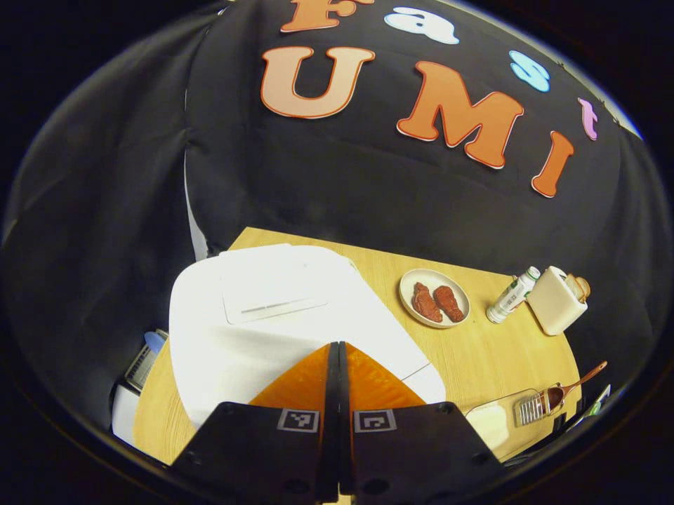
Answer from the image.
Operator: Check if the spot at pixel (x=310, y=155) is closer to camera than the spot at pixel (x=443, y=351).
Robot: no
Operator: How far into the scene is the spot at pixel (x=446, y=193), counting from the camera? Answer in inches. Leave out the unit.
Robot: 24.0
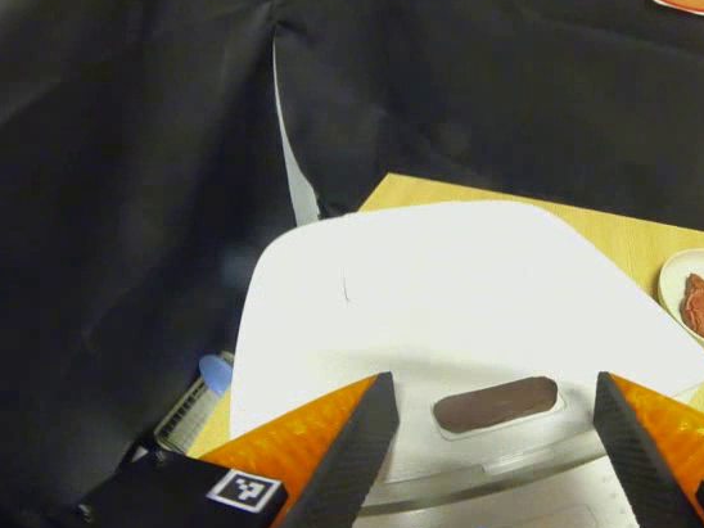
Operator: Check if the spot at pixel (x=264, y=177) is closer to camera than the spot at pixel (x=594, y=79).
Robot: no
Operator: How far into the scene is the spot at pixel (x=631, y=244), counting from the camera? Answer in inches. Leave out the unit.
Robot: 19.8
